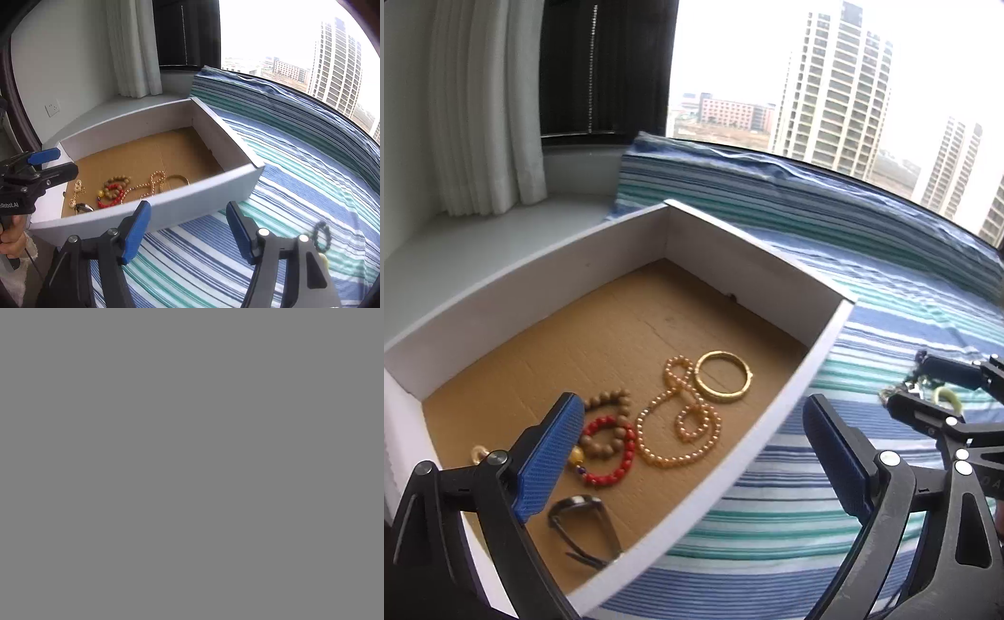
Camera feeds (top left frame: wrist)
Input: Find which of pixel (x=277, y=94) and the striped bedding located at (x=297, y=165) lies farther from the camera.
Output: pixel (x=277, y=94)
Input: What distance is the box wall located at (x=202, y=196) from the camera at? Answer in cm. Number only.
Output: 21.3
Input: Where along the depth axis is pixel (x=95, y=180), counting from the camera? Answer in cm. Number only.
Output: 34.2
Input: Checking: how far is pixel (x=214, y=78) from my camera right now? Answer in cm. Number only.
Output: 55.4
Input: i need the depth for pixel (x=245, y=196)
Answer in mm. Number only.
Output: 275
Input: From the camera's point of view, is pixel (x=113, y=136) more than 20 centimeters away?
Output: Yes
